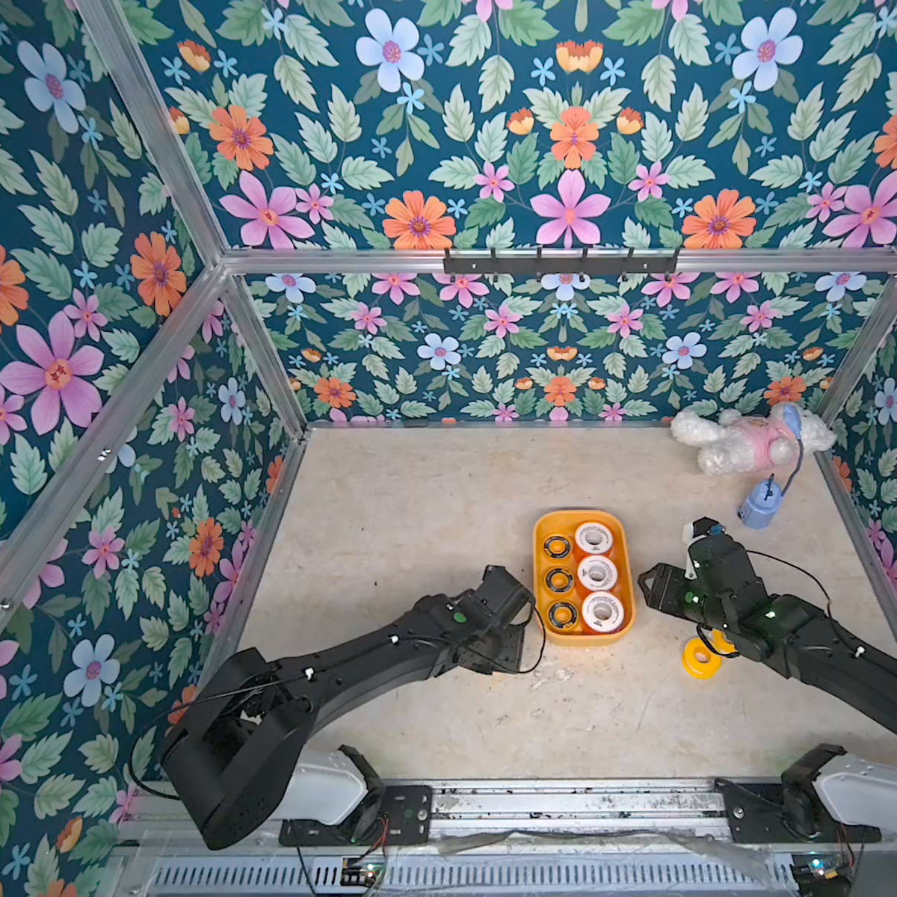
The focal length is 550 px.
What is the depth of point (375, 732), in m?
0.829
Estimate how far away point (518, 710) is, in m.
0.842
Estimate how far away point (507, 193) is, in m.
0.876
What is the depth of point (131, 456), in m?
0.778
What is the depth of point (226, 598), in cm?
100.9
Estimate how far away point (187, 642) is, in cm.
90.3
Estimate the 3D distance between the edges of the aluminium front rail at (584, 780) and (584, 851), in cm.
8.3
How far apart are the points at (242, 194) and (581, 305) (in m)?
0.594
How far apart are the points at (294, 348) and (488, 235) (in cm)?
47.2
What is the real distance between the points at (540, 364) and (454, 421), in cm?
25.2
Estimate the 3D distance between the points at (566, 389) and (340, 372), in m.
0.481
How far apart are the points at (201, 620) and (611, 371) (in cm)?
90.0
